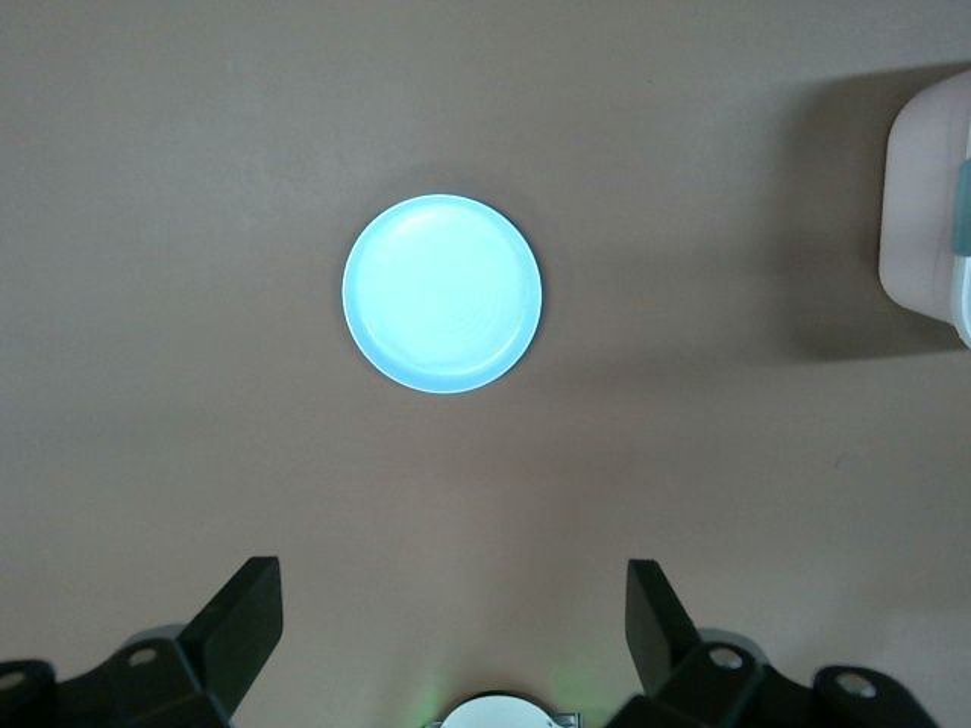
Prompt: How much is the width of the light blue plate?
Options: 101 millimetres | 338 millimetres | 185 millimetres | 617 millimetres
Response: 185 millimetres

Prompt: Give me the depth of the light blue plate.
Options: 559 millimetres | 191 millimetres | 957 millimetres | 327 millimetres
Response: 559 millimetres

